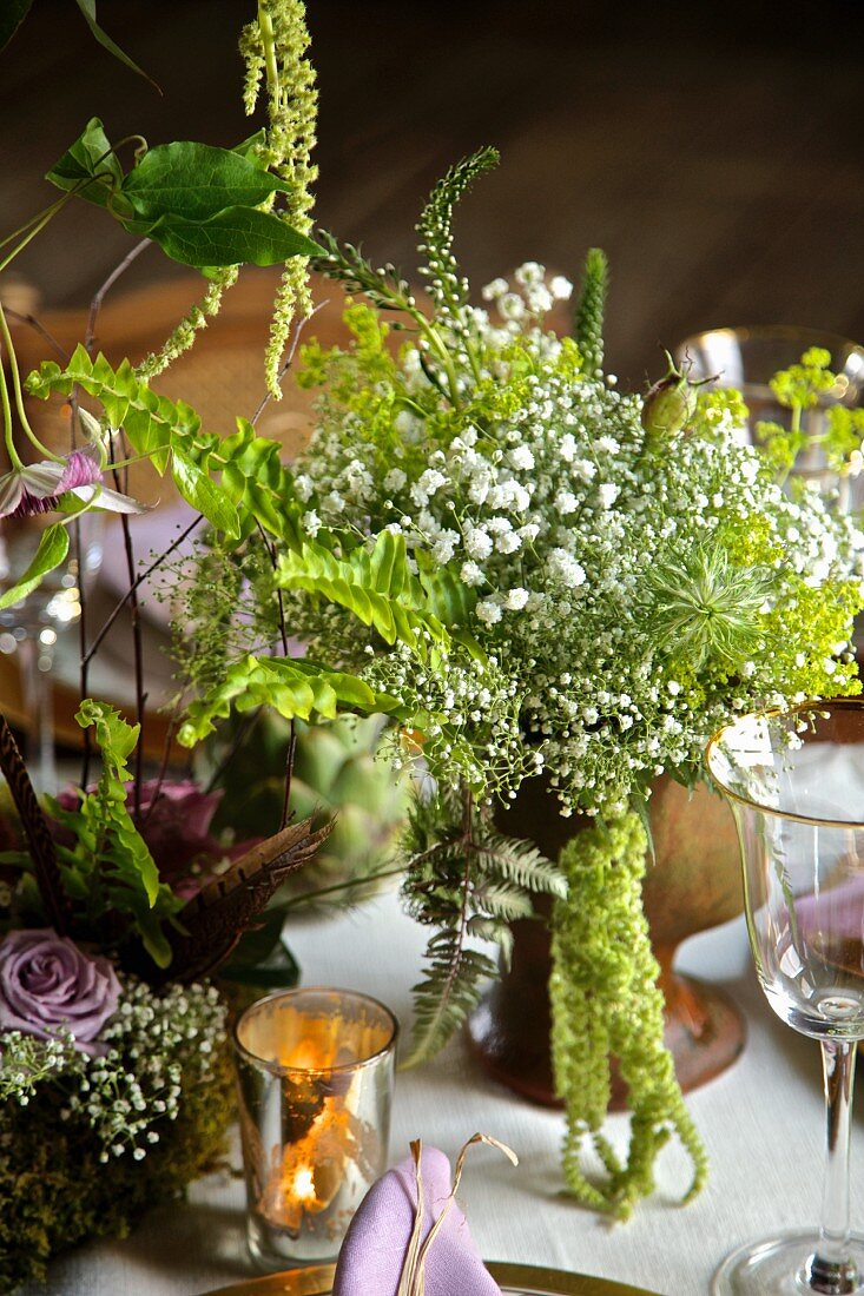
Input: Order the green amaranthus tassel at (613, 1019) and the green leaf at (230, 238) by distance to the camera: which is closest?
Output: Weighing the green amaranthus tassel at (613, 1019) against the green leaf at (230, 238) for camera distance, the nearer is the green leaf.
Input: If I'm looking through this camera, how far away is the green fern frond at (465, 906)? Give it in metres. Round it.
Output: Measured from the camera, the green fern frond at (465, 906) is 0.85 metres away.
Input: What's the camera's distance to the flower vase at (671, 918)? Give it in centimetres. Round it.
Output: The flower vase at (671, 918) is at a depth of 91 centimetres.
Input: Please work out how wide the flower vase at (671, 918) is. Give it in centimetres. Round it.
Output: Width-wise, the flower vase at (671, 918) comes in at 14 centimetres.
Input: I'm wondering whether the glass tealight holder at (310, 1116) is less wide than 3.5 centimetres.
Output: no
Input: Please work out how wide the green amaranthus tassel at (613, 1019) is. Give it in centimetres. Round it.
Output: In reality, the green amaranthus tassel at (613, 1019) is 4 centimetres wide.
